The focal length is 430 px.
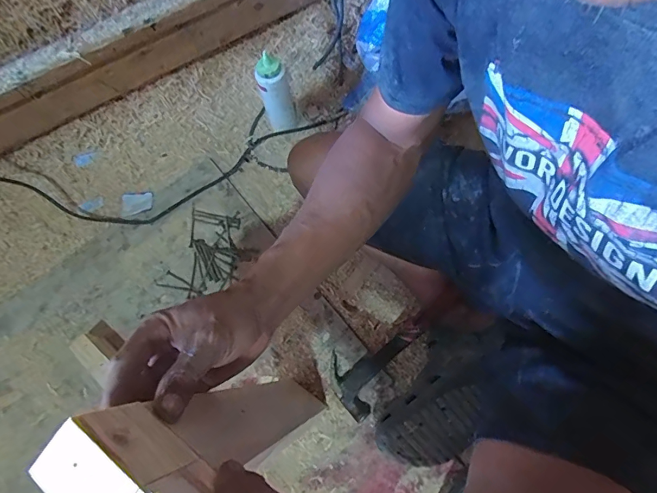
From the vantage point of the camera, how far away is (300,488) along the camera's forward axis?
632 millimetres

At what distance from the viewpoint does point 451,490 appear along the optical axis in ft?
2.013

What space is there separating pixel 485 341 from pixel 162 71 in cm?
74.5

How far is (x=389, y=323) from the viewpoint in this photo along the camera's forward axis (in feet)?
2.358

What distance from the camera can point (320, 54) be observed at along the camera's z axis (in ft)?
2.933

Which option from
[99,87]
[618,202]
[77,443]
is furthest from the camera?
[99,87]

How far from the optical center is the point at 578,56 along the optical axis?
0.740ft

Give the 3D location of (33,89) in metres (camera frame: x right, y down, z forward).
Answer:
(-0.483, -0.257, 0.698)

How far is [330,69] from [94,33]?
16.99 inches

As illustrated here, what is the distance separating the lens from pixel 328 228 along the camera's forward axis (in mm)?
418

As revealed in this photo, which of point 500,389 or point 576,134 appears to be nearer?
point 576,134

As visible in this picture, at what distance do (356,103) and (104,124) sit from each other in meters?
0.498

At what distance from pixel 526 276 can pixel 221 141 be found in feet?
2.076

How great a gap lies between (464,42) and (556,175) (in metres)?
0.116

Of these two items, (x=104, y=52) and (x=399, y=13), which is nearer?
(x=399, y=13)

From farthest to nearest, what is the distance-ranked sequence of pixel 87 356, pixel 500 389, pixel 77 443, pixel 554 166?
1. pixel 87 356
2. pixel 500 389
3. pixel 554 166
4. pixel 77 443

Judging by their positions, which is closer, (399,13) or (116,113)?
(399,13)

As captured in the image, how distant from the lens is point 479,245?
1.785 ft

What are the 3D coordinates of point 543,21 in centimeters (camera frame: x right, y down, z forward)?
(11.5, -12.0, 22.8)

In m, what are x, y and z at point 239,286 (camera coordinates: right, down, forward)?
(-0.076, 0.034, 0.362)

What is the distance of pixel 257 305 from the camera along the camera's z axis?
35.7 centimetres

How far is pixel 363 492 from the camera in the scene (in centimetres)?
62.7

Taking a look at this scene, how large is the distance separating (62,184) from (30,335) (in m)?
0.288
